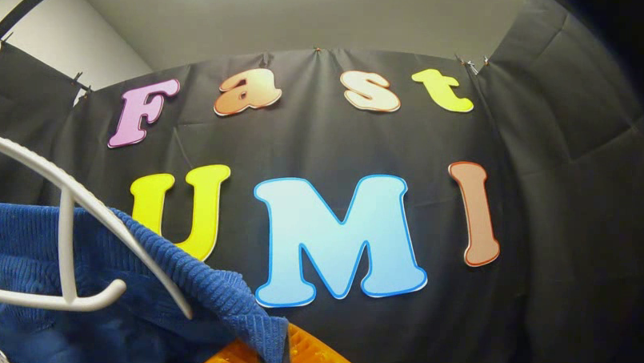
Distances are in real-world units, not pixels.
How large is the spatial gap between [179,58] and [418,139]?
228.4 cm

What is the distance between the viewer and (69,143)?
0.597 m

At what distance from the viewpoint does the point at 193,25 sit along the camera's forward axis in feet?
5.080

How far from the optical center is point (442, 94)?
77.0 cm

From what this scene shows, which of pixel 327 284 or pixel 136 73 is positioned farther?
pixel 136 73

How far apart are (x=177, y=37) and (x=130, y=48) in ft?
1.540

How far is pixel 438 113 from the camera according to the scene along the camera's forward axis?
721 mm

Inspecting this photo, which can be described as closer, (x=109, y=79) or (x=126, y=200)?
(x=126, y=200)

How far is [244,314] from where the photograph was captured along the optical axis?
10.0 cm

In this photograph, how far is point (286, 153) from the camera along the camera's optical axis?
0.632 meters

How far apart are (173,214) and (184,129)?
310 mm

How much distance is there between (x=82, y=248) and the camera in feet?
0.321

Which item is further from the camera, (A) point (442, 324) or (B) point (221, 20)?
(B) point (221, 20)

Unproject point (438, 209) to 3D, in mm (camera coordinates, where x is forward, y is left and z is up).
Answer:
(560, -277, -67)

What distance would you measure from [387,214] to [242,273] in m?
0.338

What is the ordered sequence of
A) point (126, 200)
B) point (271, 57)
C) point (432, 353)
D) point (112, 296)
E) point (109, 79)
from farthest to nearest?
1. point (109, 79)
2. point (271, 57)
3. point (126, 200)
4. point (432, 353)
5. point (112, 296)

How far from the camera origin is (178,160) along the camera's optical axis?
2.080 ft

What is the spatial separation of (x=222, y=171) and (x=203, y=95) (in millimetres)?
363

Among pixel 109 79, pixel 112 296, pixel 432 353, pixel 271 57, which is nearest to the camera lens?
pixel 112 296

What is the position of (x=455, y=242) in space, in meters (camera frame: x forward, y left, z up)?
(0.528, -0.320, -0.148)

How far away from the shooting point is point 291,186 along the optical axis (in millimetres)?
566

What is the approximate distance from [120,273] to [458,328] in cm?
66.2

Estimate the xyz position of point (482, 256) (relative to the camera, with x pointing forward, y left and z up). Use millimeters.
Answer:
(522, -408, -191)
